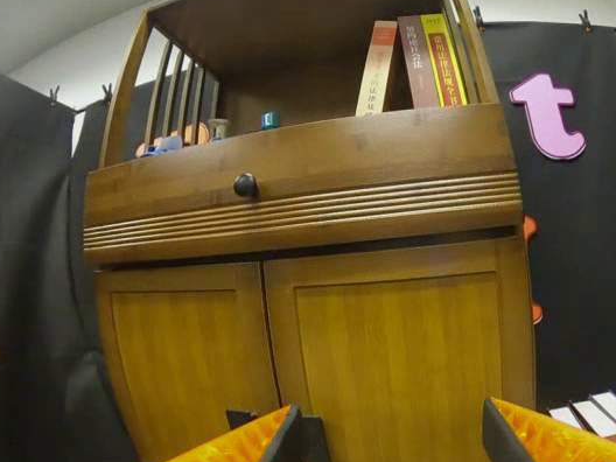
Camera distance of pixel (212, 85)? 0.949 meters
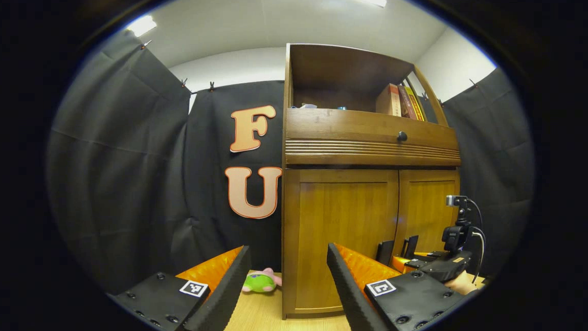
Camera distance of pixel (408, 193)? 0.336 meters
